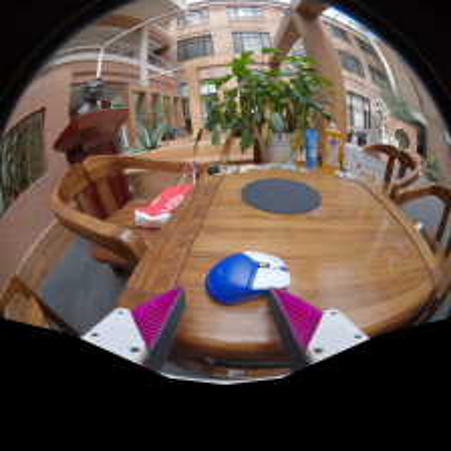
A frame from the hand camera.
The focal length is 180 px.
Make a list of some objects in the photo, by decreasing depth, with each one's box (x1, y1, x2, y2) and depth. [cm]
red and white bag: [135, 163, 195, 228], 74.6 cm
wooden chair: [50, 155, 185, 270], 64.9 cm
yellow bottle: [322, 119, 342, 171], 55.6 cm
blue tube: [304, 127, 318, 171], 54.2 cm
white bottle: [342, 135, 362, 175], 52.3 cm
round black mat: [242, 179, 322, 213], 42.7 cm
blue and white computer mouse: [205, 252, 290, 304], 19.5 cm

